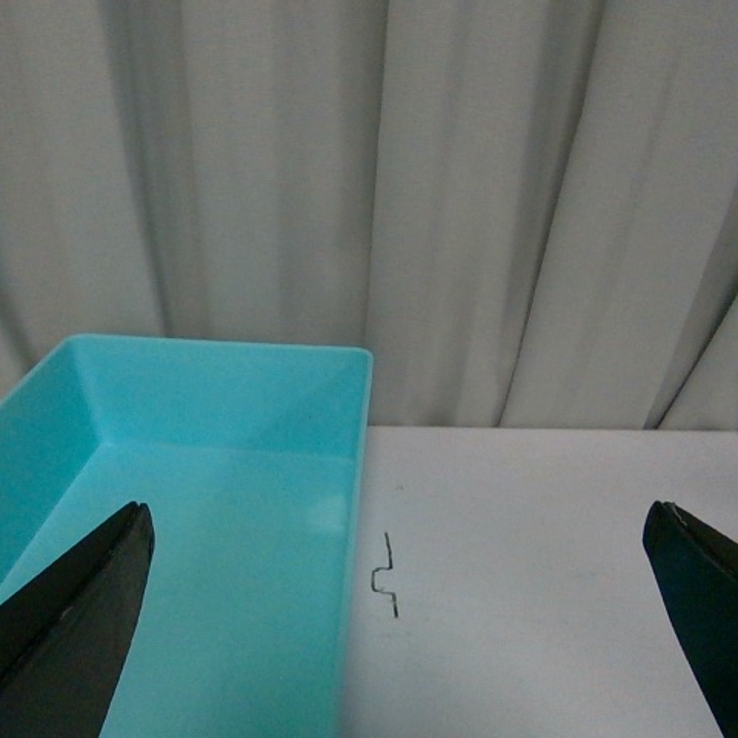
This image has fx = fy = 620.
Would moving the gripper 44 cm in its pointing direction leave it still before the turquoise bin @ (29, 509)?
no

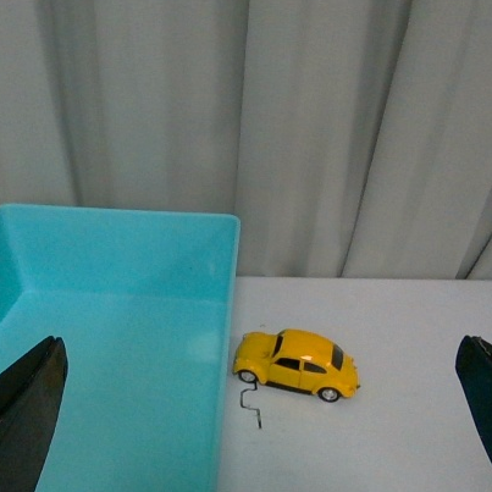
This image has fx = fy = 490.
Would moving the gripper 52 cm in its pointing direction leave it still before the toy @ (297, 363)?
no

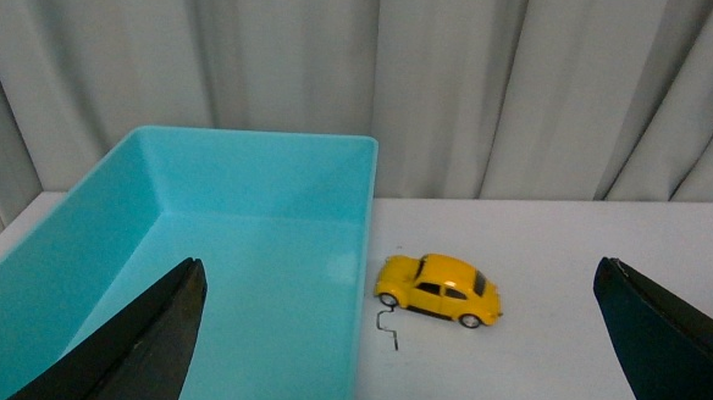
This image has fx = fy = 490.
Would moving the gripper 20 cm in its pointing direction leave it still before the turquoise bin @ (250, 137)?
yes

